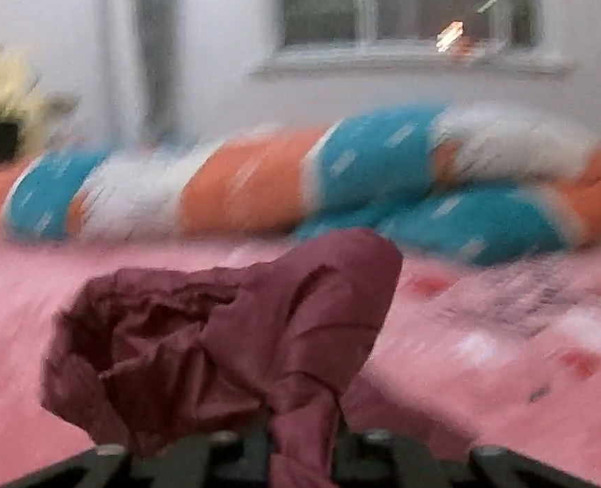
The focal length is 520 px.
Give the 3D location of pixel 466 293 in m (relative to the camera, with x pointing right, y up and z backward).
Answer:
(0.204, -0.059, -0.611)

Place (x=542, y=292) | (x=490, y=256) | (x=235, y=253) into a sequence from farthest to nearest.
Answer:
1. (x=235, y=253)
2. (x=490, y=256)
3. (x=542, y=292)

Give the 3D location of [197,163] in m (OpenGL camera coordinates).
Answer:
(-0.185, 0.147, -0.917)

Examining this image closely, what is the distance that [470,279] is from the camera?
653 mm

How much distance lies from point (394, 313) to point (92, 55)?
2.150m

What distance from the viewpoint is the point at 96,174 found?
0.973m

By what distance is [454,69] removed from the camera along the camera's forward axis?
6.740ft

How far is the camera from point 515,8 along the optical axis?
200.8cm

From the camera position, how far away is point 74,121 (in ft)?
6.835

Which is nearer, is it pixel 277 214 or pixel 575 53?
pixel 277 214

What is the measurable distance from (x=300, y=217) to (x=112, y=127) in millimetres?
1836

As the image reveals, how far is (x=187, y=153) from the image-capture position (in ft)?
3.240

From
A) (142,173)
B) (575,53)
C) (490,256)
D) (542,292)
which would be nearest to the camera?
(542,292)

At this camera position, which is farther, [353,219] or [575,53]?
[575,53]

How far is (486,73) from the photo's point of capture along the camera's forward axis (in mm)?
2023

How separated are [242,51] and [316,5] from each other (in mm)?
415

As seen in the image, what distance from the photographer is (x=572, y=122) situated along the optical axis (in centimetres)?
197.6

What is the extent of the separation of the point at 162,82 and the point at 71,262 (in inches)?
64.00

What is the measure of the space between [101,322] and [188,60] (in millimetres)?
2314

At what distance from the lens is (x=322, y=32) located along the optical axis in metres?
2.278

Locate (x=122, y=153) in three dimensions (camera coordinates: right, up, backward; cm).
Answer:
(-38.7, 20.1, -107.3)

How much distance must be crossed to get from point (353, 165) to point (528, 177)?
0.902 feet

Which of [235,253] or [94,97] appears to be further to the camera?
[94,97]
